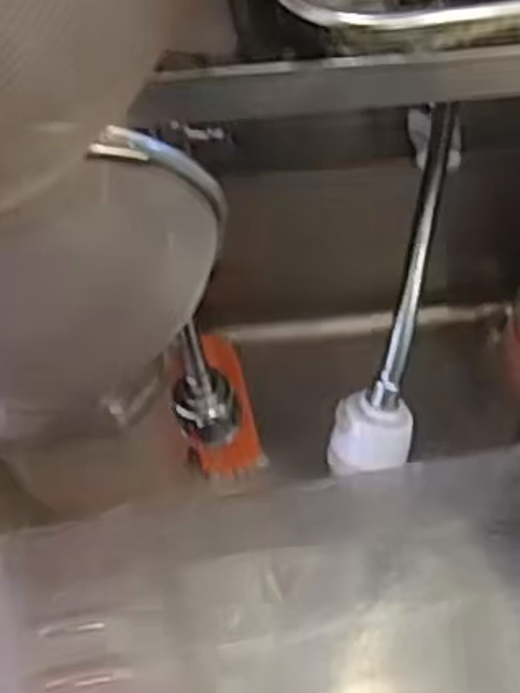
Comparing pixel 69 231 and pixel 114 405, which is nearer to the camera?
pixel 69 231

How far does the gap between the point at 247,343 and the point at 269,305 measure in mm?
54

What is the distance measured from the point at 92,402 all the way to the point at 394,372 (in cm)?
29.4

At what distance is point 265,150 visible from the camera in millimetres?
852

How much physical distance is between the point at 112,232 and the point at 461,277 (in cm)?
69.5

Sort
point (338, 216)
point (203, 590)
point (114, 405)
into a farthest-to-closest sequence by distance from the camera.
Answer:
point (338, 216) > point (114, 405) > point (203, 590)

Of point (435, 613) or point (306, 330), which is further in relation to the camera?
point (306, 330)

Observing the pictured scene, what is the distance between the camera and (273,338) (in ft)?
3.610

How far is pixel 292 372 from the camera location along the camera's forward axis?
110.0cm

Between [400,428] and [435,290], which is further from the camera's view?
[435,290]

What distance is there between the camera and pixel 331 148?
86.7cm

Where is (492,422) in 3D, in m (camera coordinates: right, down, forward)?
(0.250, 0.081, 1.045)

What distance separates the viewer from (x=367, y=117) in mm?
852

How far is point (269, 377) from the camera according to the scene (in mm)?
1102

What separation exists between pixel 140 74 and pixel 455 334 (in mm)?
780

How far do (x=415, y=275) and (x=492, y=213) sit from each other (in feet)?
1.633

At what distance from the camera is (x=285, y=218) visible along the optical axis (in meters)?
1.052

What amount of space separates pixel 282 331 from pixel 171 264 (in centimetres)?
62.2

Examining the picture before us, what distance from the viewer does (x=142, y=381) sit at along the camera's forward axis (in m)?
0.799

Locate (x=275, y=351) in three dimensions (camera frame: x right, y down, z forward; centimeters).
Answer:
(1.8, 0.5, 109.8)

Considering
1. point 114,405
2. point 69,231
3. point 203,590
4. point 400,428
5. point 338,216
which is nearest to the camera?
point 203,590

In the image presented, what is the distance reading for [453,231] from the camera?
3.492 feet

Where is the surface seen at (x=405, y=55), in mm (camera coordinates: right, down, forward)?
(61, -121, 391)
